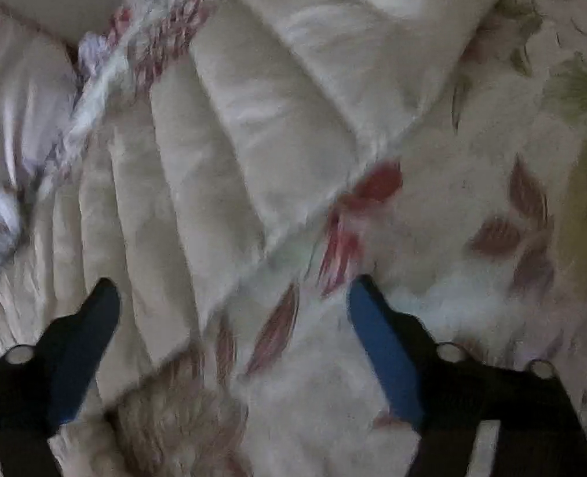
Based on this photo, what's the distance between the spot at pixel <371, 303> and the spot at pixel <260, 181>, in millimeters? 54 millimeters
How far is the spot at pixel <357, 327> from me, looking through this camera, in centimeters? 9.3 centimeters
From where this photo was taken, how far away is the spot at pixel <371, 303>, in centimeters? 8.9 centimeters
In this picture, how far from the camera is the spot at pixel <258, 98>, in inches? 4.8 inches
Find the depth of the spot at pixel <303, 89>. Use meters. 0.113 meters
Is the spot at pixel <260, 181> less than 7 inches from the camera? yes
